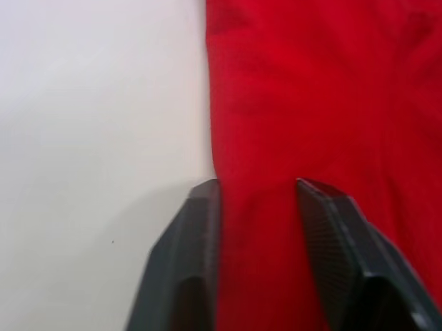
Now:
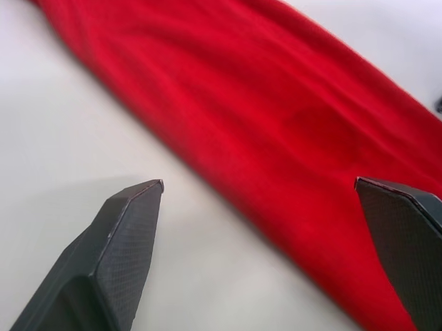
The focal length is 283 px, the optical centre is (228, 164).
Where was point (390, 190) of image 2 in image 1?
on the gripper
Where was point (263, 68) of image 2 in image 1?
out of view
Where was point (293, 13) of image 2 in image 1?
out of view
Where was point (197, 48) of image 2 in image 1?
out of view
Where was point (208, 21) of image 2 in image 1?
out of view
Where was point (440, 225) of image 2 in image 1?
on the gripper
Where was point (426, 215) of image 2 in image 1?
on the gripper
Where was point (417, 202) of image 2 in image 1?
on the gripper
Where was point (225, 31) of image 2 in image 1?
out of view
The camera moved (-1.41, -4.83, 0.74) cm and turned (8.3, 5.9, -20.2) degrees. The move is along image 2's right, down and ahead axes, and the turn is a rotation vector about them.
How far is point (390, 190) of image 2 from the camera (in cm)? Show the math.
Match in image 1: it moves with the camera, so can't triangulate
Depth ≈ 7.8 cm
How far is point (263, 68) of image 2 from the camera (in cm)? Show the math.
Match in image 1: out of view, so can't triangulate
Depth ≈ 14.7 cm
